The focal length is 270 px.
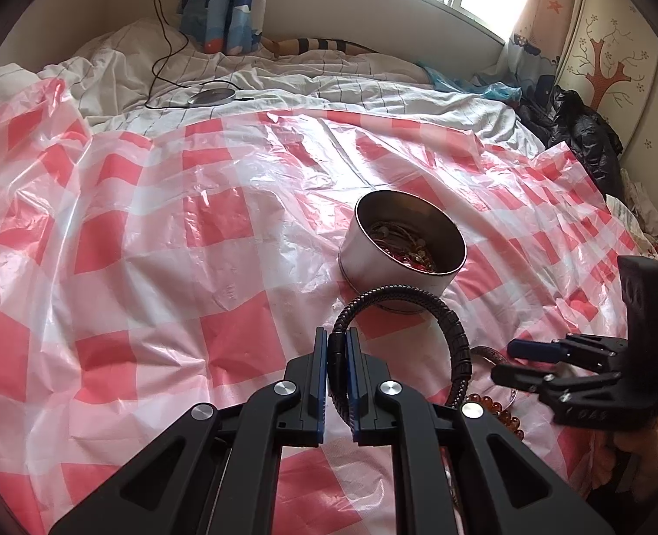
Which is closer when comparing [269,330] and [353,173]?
[269,330]

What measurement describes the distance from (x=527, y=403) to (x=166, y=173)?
1.346 ft

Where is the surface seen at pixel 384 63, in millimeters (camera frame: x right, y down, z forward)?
(200, -739, 747)

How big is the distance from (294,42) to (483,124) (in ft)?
2.230

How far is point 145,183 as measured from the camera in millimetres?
227

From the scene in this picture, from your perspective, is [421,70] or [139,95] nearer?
[139,95]

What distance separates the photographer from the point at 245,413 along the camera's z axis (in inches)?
2.62

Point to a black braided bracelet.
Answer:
(453, 329)

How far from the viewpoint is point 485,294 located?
0.744ft

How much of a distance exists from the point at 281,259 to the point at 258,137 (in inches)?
8.34

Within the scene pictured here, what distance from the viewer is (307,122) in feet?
1.210

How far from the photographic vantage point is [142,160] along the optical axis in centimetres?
25.9

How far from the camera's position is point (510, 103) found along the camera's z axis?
77.9 cm

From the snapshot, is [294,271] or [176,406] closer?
[176,406]

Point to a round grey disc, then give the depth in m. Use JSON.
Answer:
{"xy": [212, 97], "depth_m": 0.425}

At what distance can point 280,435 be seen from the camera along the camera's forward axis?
2.58 inches

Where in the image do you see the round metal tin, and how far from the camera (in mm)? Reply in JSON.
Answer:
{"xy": [403, 253], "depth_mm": 239}

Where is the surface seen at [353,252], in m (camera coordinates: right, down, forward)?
(0.018, -0.011, 0.198)

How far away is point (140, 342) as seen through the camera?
0.473 ft

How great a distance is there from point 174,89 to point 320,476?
0.714 m
